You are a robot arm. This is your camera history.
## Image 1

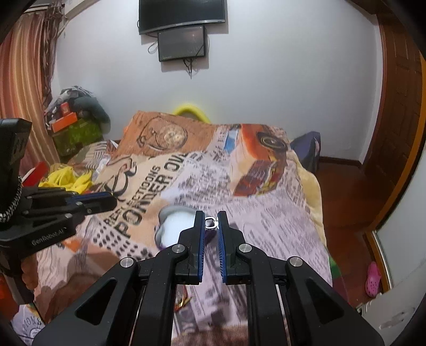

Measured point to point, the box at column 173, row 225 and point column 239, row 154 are 40.5 cm apart.
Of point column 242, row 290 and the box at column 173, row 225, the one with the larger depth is the box at column 173, row 225.
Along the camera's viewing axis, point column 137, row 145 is 61.5 cm out.
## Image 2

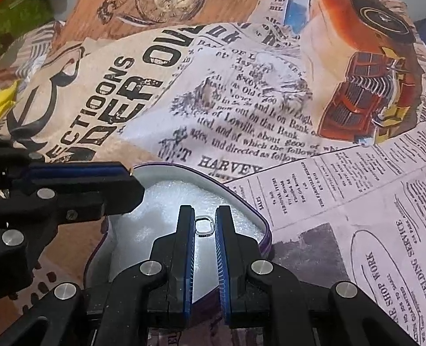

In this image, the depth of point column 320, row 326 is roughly 6.8 cm.
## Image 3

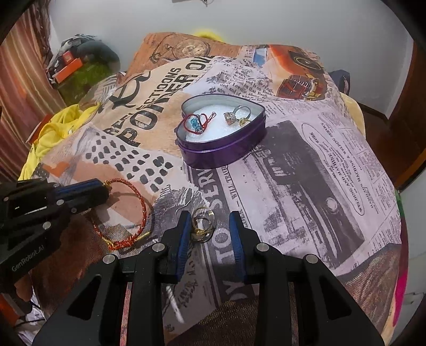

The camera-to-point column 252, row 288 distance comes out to 9.2 cm.
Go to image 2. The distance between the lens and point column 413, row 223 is 14.8 cm.
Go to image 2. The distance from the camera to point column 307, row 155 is 19.8 cm.
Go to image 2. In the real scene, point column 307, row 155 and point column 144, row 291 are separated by 16.3 cm, point to point.
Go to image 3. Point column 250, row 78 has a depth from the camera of 26.3 cm.
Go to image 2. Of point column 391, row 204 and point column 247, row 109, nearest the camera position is point column 391, row 204.
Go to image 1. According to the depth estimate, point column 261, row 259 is 6.9 cm from the camera.
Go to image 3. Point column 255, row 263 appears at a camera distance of 7.0 cm.
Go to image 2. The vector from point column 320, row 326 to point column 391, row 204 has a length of 13.1 cm.
